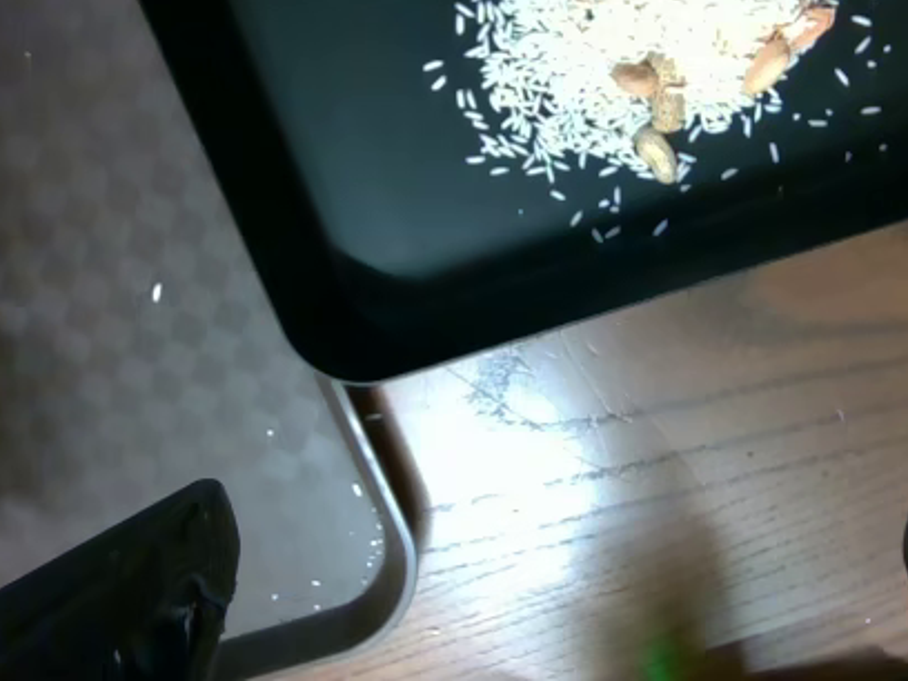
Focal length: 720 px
<question>How much more must the gripper move forward for its fingers to be level with the black tray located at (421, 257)? Tell me briefly.</question>
<answer>Something like 16.7 centimeters.</answer>
<question>need to line the fingers up with the black tray, which way, left or right? Tell me briefly.</question>
<answer>Confirmed: left.</answer>
